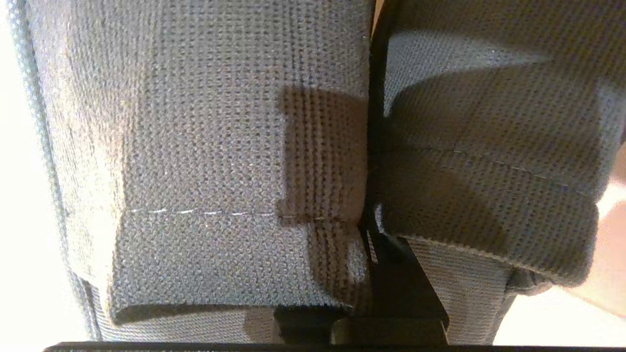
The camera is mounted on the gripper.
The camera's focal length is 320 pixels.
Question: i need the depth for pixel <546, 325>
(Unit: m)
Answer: roughly 0.250 m

